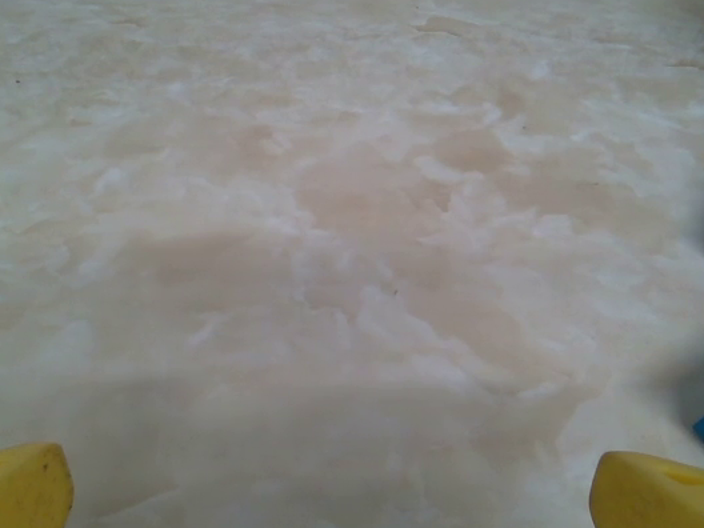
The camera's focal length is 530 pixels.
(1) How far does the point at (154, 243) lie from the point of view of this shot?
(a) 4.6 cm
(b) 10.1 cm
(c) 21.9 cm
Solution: (c) 21.9 cm
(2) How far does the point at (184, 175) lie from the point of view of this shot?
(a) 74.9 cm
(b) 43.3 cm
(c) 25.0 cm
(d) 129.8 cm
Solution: (c) 25.0 cm
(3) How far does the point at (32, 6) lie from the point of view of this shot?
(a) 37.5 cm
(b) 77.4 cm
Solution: (a) 37.5 cm
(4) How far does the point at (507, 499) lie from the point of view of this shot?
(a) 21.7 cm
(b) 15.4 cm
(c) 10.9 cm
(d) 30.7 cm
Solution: (b) 15.4 cm
